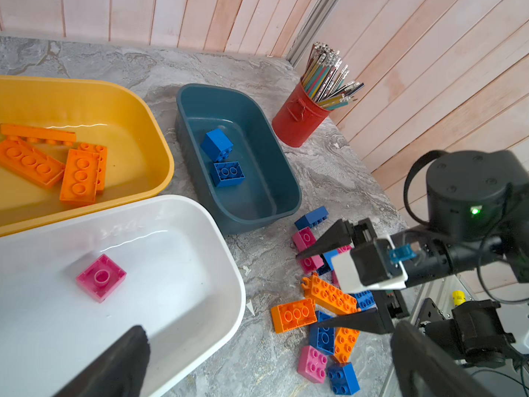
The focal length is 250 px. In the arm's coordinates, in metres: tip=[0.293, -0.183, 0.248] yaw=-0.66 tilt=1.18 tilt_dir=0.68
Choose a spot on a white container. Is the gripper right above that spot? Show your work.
White container: at (15, 328)
Where the gripper would land: (167, 374)
Error right in the picture ~ -0.130 m
Error up in the picture ~ 0.032 m
Picture right, in the arm's axes = (cos(yaw), sin(yaw)) = (cos(-0.66), sin(-0.66)) = (0.790, -0.613)
Picture up, in the arm's axes = (-sin(yaw), cos(yaw)) = (0.613, 0.790)
Move = error right * picture right + error up * picture up = -0.130 * (0.790, -0.613) + 0.032 * (0.613, 0.790) = (-0.083, 0.105) m
New position = tip + move = (0.293, -0.183) + (-0.083, 0.105) = (0.210, -0.078) m
Distance to move = sqrt((-0.083)**2 + 0.105**2) = 0.134 m
Lined up (within 0.02 m)? 0.134 >= 0.02, so no
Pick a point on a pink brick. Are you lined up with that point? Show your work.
Pink brick: at (312, 362)
Where the gripper would land: (167, 374)
Error right in the picture ~ 0.193 m
Error up in the picture ~ 0.020 m
Picture right, in the arm's axes = (cos(yaw), sin(yaw)) = (cos(-0.66), sin(-0.66)) = (0.790, -0.613)
Picture up, in the arm's axes = (-sin(yaw), cos(yaw)) = (0.613, 0.790)
Move = error right * picture right + error up * picture up = 0.193 * (0.790, -0.613) + 0.020 * (0.613, 0.790) = (0.165, -0.103) m
New position = tip + move = (0.293, -0.183) + (0.165, -0.103) = (0.458, -0.286) m
Distance to move = sqrt(0.165**2 + (-0.103)**2) = 0.195 m
Lined up (within 0.02 m)? 0.195 >= 0.02, so no
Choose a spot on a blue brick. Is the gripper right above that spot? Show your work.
Blue brick: at (215, 146)
Where the gripper would land: (167, 374)
Error right in the picture ~ 0.012 m
Error up in the picture ~ 0.294 m
Picture right, in the arm's axes = (cos(yaw), sin(yaw)) = (cos(-0.66), sin(-0.66)) = (0.790, -0.613)
Picture up, in the arm's axes = (-sin(yaw), cos(yaw)) = (0.613, 0.790)
Move = error right * picture right + error up * picture up = 0.012 * (0.790, -0.613) + 0.294 * (0.613, 0.790) = (0.190, 0.225) m
New position = tip + move = (0.293, -0.183) + (0.190, 0.225) = (0.483, 0.042) m
Distance to move = sqrt(0.190**2 + 0.225**2) = 0.294 m
Lined up (within 0.02 m)? 0.294 >= 0.02, so no
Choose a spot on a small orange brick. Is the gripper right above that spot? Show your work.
Small orange brick: at (294, 314)
Where the gripper would land: (167, 374)
Error right in the picture ~ 0.167 m
Error up in the picture ~ 0.072 m
Picture right, in the arm's axes = (cos(yaw), sin(yaw)) = (cos(-0.66), sin(-0.66)) = (0.790, -0.613)
Picture up, in the arm's axes = (-sin(yaw), cos(yaw)) = (0.613, 0.790)
Move = error right * picture right + error up * picture up = 0.167 * (0.790, -0.613) + 0.072 * (0.613, 0.790) = (0.176, -0.045) m
New position = tip + move = (0.293, -0.183) + (0.176, -0.045) = (0.469, -0.228) m
Distance to move = sqrt(0.176**2 + (-0.045)**2) = 0.182 m
Lined up (within 0.02 m)? 0.182 >= 0.02, so no
